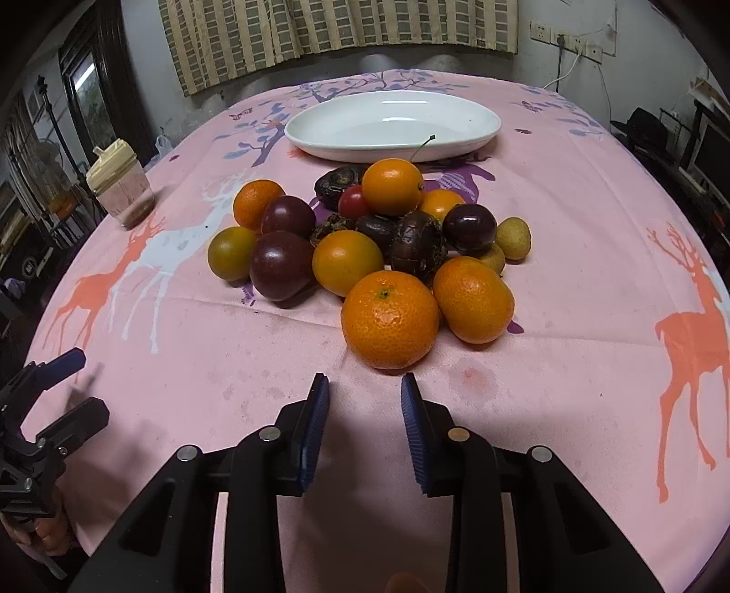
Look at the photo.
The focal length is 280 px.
Camera-to-large orange located at (388,315) range?

0.115 metres

Is the white plate or is the pink cloth the farther one from the camera?

The white plate

Determine the distance from the white plate located at (381,124) to the large orange located at (388,315).

0.319 metres

How wide is the large orange located at (388,315) where the fingers would close on it?

0.044 metres

